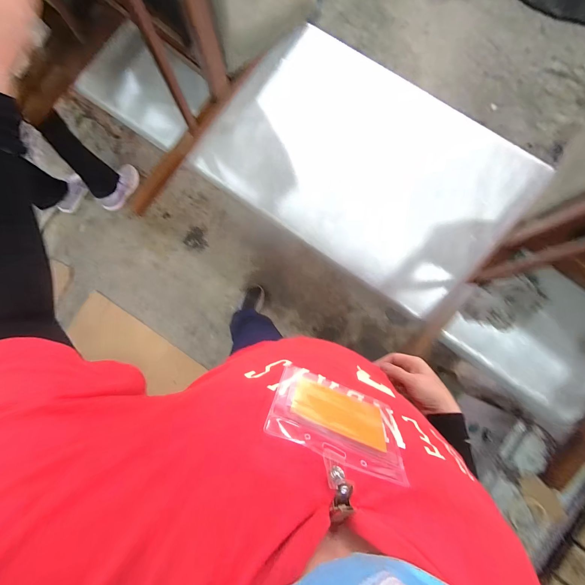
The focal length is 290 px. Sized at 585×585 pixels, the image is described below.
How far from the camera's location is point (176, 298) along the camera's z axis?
144.8cm

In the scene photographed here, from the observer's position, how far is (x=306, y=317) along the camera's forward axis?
1447 millimetres

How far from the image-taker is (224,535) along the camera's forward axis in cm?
14.9

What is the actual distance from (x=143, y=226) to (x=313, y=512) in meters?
1.617

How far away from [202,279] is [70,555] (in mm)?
1395

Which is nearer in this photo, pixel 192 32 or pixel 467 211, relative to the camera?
pixel 192 32

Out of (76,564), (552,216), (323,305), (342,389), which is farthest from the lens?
(323,305)

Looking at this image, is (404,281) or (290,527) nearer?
(290,527)

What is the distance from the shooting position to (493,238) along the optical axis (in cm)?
71.5

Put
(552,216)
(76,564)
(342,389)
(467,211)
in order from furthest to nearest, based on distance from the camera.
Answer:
(467,211) > (552,216) > (342,389) > (76,564)

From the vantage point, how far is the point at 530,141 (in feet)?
4.744

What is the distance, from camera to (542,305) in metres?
0.676

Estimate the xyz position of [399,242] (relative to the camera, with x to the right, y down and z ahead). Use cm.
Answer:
(27.3, -12.8, 73.7)

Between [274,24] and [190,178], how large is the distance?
32.04 inches

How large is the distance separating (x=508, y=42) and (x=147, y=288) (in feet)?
7.748

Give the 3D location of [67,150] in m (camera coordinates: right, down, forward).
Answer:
(-0.934, -0.587, 1.194)

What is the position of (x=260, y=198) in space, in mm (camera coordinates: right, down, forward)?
(-86, -257, 785)

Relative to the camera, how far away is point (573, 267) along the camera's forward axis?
1.902 ft

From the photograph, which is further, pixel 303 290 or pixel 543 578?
pixel 303 290

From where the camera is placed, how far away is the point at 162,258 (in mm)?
1504

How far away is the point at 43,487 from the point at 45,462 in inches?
0.66

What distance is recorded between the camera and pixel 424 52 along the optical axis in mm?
1593

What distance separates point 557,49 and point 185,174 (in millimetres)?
2060
